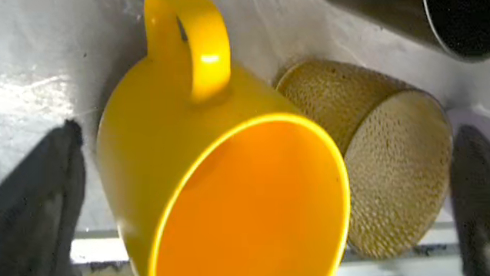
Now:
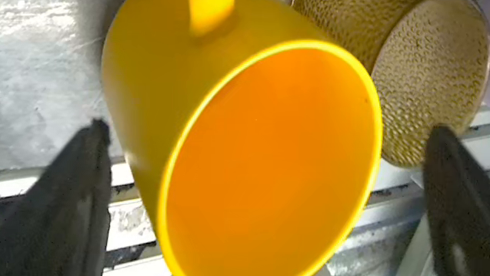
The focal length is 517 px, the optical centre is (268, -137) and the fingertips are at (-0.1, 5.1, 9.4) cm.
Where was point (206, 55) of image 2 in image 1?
[202, 121]
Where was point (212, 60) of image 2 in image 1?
[207, 125]
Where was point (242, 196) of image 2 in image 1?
[218, 271]
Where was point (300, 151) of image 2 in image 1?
[274, 230]
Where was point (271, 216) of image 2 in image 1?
out of view
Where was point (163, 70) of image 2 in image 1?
[161, 133]
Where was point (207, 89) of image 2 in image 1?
[199, 151]
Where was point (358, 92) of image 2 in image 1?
[331, 171]
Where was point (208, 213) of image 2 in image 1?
out of view
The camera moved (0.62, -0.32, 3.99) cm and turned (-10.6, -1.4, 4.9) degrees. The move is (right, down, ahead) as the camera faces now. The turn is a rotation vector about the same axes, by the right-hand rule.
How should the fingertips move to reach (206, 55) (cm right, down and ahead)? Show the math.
Match in image 1: (202, 121)
Lens distortion: small, but non-square pixels can throw off triangulation
Depth by eye ≈ 15.9 cm
Right of the camera ≈ -1.9 cm
Down from the camera ≈ 5.5 cm
From the fingertips = (right, down, depth) - fingertips = (-1.9, 5.5, 15.9) - (-0.1, 5.1, 9.4) = (-1.8, 0.4, 6.5) cm
Between the fingers? no
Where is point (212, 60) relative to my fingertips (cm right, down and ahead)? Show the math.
Match in image 1: (207, 125)
Lens distortion: small, but non-square pixels can throw off triangulation
Depth by eye ≈ 15.7 cm
Right of the camera ≈ -1.7 cm
Down from the camera ≈ 5.6 cm
From the fingertips = (right, down, depth) - fingertips = (-1.7, 5.6, 15.7) - (-0.1, 5.1, 9.4) = (-1.6, 0.5, 6.3) cm
Between the fingers? no
